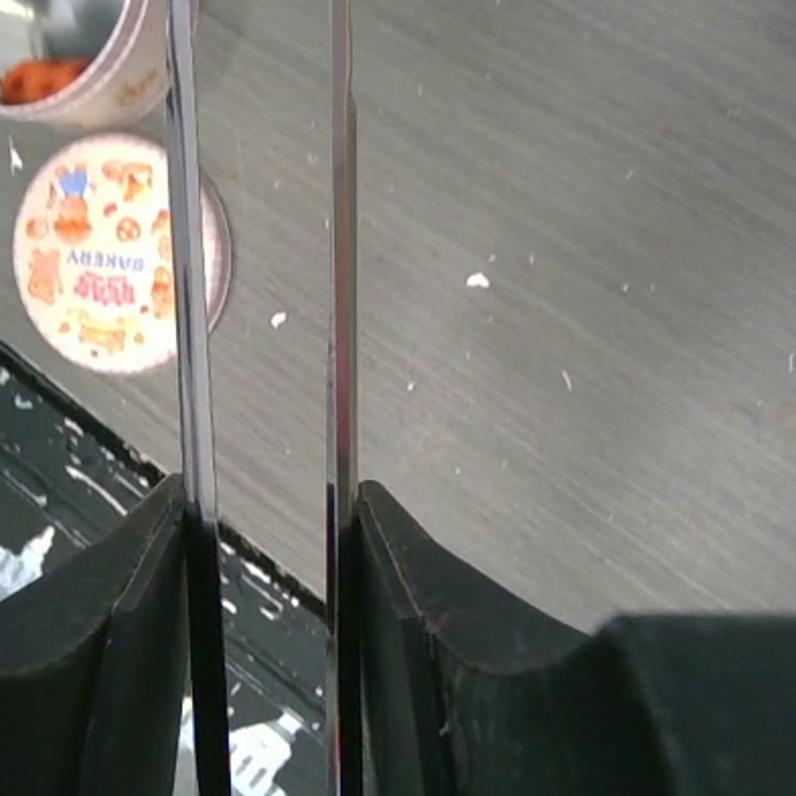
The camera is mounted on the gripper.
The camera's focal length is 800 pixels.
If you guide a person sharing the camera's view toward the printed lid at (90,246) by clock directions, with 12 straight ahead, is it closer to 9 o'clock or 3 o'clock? 9 o'clock
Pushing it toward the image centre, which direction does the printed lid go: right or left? right
